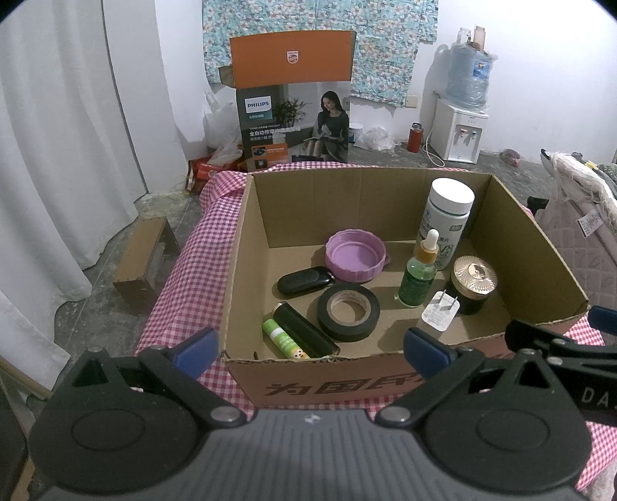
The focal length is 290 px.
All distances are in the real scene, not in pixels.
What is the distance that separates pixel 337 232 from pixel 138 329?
0.809 m

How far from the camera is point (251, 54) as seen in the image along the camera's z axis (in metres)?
0.809

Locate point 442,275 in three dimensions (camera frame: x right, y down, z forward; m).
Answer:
(0.167, 0.013, 0.346)

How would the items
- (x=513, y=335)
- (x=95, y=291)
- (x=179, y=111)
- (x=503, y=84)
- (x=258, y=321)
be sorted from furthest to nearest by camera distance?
(x=503, y=84) > (x=179, y=111) > (x=95, y=291) > (x=258, y=321) > (x=513, y=335)

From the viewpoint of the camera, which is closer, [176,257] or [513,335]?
[513,335]

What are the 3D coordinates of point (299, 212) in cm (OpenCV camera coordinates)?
(-1.6, -6.4, 35.0)

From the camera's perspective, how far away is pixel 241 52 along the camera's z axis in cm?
79.5

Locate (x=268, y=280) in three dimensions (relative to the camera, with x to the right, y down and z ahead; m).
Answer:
(-0.052, 0.019, 0.348)

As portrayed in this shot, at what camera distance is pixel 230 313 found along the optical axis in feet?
0.604

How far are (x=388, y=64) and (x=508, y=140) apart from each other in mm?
1072

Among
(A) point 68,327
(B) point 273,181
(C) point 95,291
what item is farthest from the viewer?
(C) point 95,291

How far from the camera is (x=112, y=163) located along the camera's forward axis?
1026mm

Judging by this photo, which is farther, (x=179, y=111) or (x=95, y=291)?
(x=179, y=111)

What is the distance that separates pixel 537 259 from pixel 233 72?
3.482 ft

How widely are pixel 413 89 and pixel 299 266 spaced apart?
1.706 meters

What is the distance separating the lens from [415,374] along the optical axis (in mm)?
199

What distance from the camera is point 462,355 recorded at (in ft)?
0.285

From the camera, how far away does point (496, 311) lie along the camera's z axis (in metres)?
0.302

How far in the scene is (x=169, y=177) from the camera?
132.6 cm

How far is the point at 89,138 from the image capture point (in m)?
0.872

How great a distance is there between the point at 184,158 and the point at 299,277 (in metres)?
1.240

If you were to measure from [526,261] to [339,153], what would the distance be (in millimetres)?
1033

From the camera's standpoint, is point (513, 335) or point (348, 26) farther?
point (348, 26)
